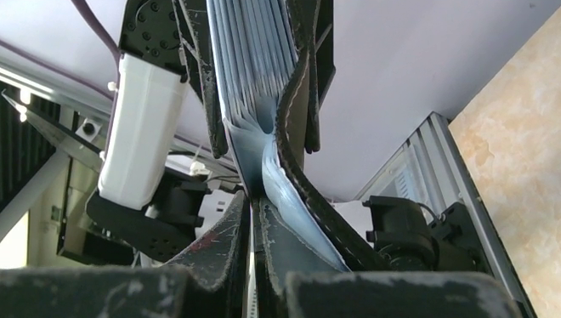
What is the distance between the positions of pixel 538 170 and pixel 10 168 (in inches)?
175.18

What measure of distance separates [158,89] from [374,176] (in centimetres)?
57.7

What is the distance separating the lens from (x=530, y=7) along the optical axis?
1.788ft

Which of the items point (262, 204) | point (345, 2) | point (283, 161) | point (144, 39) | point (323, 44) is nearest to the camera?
point (283, 161)

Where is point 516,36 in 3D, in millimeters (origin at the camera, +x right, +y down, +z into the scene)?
(363, -190, 573)

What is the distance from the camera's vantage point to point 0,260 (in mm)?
3849

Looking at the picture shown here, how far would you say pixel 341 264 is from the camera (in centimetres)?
8.2

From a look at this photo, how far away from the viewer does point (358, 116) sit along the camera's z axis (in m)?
0.698

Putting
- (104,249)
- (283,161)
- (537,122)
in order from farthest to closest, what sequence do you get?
(104,249), (537,122), (283,161)

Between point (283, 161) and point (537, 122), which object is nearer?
point (283, 161)

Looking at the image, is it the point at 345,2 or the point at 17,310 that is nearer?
the point at 17,310

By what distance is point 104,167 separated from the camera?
1.198 ft

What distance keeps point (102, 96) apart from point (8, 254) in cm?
446.3

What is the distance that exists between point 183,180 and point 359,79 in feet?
1.206

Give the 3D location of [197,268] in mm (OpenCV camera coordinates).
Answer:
(-17, 22, 74)

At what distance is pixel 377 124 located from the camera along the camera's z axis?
70.5cm

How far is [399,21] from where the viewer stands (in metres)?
0.576

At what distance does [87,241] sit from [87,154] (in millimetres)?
4566

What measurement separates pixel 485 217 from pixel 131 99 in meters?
0.445

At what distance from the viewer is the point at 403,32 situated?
23.12 inches

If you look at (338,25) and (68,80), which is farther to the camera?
(68,80)

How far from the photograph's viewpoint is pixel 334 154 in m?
0.762

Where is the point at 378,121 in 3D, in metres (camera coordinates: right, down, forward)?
(0.184, -0.072, 0.699)
